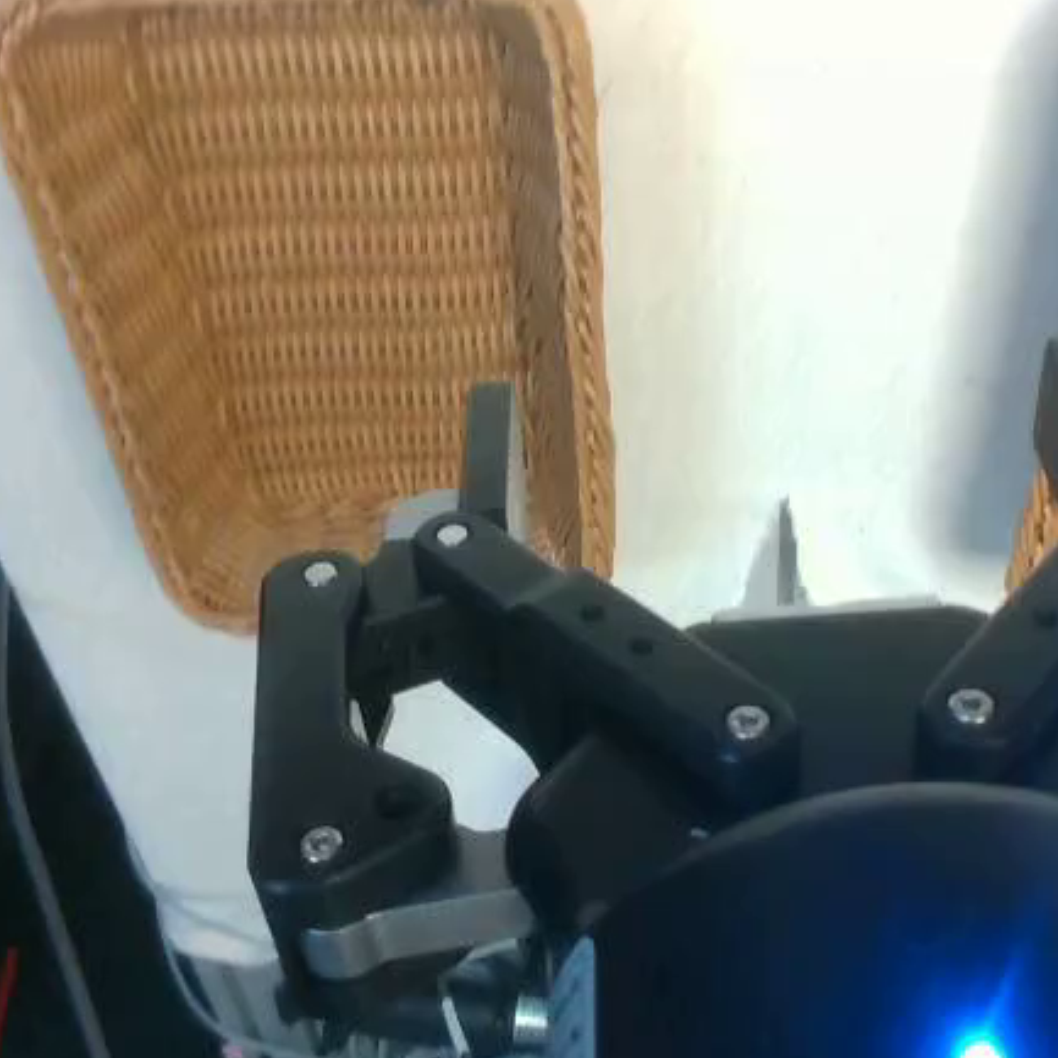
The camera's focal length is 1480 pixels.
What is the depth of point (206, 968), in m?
1.001
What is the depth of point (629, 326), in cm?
63.1
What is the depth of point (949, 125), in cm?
56.9
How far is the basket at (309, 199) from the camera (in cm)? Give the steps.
Actual size ≈ 19.7 cm
Edges: (62, 308), (599, 281)
Size in the image = √((599 − 62)² + (308 − 281)²) = 538 px
Depth = focal length × actual size / size in the image = 1480 × 19.7 / 538 = 54.2 cm
